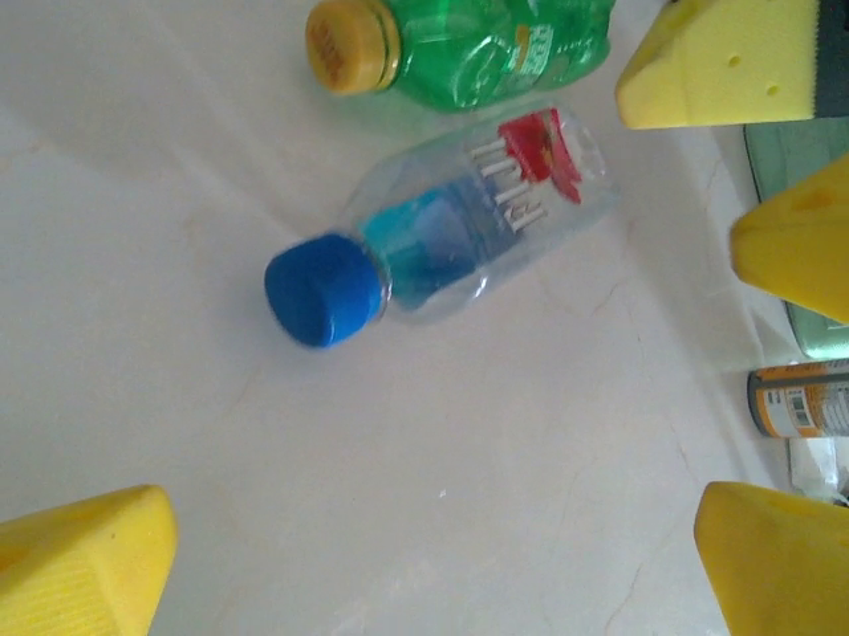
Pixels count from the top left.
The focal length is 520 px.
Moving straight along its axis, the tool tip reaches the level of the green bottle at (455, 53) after 14.3 cm.
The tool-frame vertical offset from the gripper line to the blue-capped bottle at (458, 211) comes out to 3.2 cm up.
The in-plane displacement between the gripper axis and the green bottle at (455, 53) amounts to 0.8 cm right and 7.7 cm up.
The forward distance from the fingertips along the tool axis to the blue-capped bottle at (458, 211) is 9.0 cm.
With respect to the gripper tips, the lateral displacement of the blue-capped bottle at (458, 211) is 0.8 cm right.
